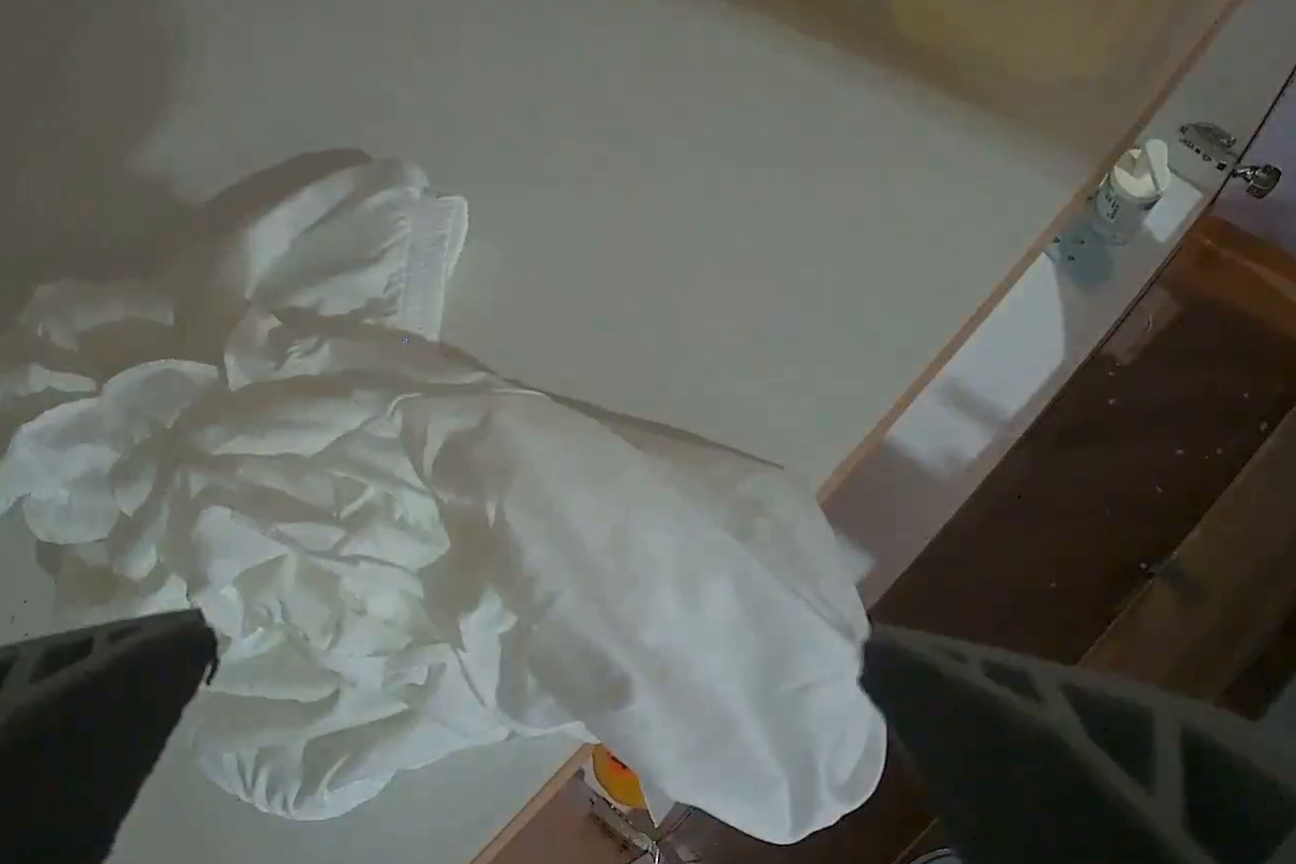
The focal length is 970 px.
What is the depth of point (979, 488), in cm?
107.9
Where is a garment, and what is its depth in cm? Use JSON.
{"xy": [537, 641], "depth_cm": 24.0}
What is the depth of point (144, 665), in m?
0.10
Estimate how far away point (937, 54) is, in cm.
31.8
